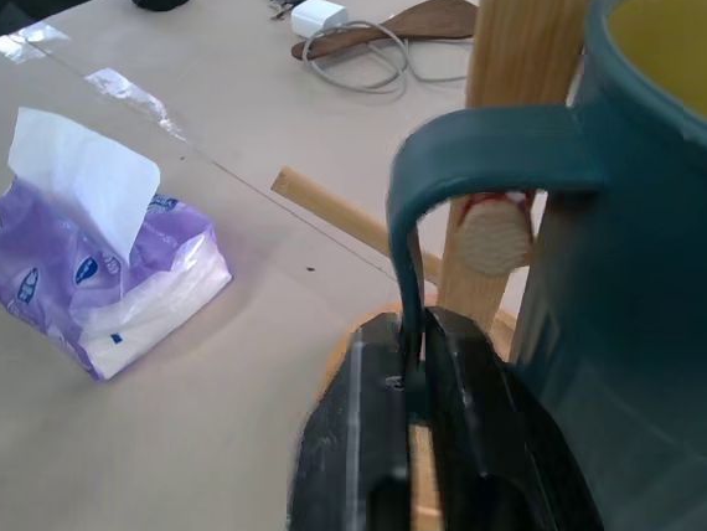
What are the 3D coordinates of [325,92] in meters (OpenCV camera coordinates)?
(-0.024, -0.149, 0.421)

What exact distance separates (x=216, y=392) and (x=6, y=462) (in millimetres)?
105

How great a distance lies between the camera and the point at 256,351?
27.1 centimetres

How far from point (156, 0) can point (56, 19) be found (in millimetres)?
117

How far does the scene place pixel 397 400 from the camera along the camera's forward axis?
0.212 feet

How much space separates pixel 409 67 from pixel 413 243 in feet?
1.34

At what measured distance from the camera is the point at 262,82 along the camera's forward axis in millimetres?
433

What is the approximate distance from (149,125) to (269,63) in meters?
0.13

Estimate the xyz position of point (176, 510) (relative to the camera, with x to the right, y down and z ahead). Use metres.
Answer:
(-0.081, 0.113, 0.221)

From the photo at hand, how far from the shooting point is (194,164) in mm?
367

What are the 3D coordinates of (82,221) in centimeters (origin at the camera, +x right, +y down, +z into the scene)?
(-14.3, -2.3, 25.7)

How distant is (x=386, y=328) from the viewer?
3.24 inches

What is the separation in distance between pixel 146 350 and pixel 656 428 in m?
0.25

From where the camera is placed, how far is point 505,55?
10.3 cm

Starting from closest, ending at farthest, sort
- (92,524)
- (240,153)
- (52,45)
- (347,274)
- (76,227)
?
1. (92,524)
2. (76,227)
3. (347,274)
4. (240,153)
5. (52,45)

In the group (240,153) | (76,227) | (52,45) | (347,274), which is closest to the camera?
(76,227)

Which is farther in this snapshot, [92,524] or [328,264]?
[328,264]

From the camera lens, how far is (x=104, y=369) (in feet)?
0.80

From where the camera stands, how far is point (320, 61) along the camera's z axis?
1.469 feet

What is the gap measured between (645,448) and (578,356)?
20mm

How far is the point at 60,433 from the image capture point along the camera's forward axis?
24.5 cm

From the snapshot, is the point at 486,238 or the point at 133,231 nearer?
the point at 486,238
